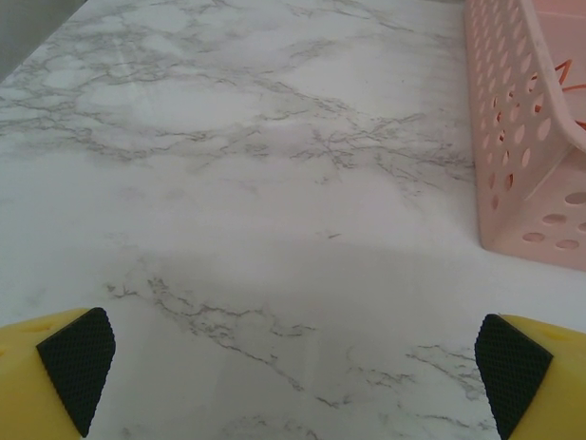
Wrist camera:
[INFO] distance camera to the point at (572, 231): 15.6 cm
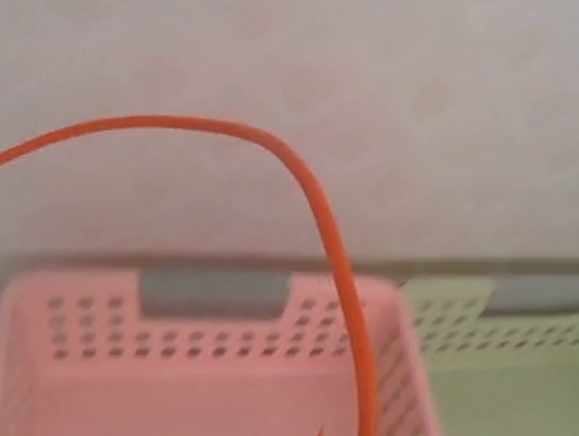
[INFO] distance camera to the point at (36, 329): 38.7 cm
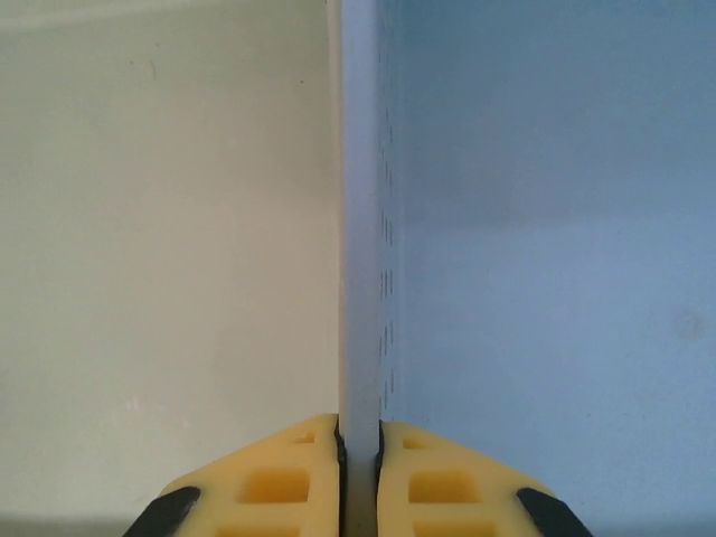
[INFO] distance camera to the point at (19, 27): 17.6 cm
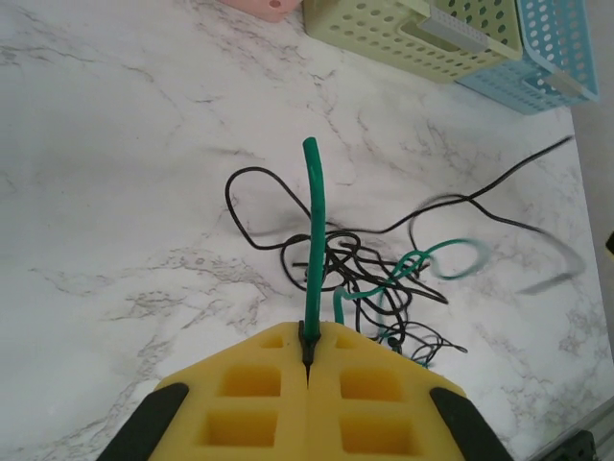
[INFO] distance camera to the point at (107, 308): 20.1 cm
